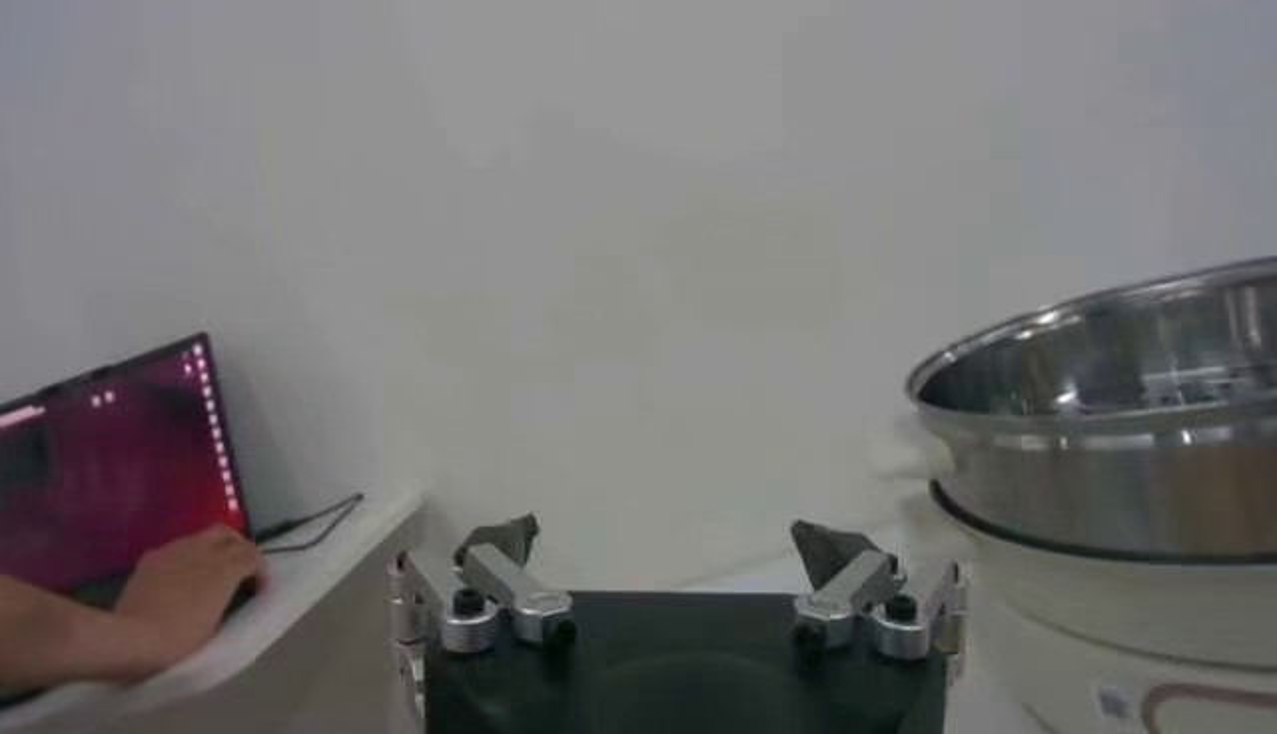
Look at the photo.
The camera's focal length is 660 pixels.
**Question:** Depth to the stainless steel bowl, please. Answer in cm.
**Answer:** I'd estimate 28.2 cm.

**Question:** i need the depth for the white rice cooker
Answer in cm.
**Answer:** Its depth is about 29.8 cm.

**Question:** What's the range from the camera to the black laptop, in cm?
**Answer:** Roughly 74.6 cm from the viewpoint.

